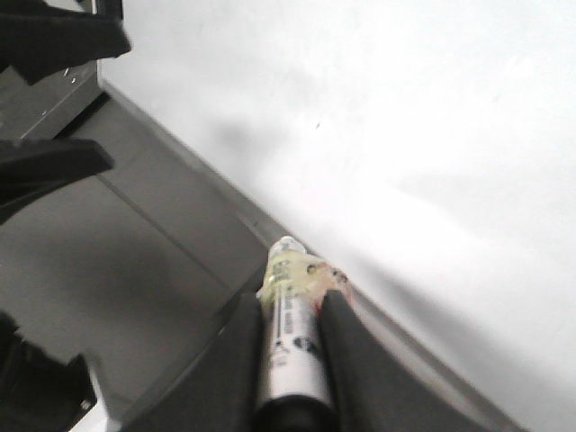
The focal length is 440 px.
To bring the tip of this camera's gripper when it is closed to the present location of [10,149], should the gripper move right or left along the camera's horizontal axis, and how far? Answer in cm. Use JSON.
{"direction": "left", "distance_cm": 13.3}

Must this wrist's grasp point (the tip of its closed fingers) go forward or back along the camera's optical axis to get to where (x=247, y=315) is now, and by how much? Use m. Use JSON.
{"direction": "back", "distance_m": 0.019}

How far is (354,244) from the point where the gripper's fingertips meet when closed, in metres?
0.175

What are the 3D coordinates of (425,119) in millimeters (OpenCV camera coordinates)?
(68, -45, 226)

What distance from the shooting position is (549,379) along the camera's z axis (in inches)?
7.56

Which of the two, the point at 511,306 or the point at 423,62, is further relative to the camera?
the point at 423,62

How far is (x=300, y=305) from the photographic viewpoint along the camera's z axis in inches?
4.16

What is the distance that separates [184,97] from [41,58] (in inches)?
10.69

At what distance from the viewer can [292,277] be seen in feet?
0.391

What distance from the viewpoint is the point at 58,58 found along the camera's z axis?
0.780 feet

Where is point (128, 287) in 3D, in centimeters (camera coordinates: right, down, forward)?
(-43.9, 21.7, 118.9)

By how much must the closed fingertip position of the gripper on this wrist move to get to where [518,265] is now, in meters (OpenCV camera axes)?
(0.100, -0.006, 0.079)

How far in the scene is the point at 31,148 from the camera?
21.1 centimetres

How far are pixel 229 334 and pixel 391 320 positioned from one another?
0.650 feet

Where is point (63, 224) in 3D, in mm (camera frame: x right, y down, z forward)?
(-533, 42, 1037)

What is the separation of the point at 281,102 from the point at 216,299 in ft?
3.664

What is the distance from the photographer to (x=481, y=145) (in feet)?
0.664

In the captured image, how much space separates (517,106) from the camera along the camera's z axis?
186 millimetres

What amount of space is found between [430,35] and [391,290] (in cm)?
14.2

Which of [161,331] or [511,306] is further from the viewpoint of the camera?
[161,331]

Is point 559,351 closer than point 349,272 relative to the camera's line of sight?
Yes

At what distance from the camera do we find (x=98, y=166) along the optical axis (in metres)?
0.228

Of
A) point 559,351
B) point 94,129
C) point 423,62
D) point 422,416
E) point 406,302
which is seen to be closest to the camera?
point 422,416

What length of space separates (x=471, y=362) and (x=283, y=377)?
0.177 m

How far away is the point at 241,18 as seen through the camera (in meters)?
0.377

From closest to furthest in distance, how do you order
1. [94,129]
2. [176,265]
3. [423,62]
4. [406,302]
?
1. [423,62]
2. [406,302]
3. [94,129]
4. [176,265]
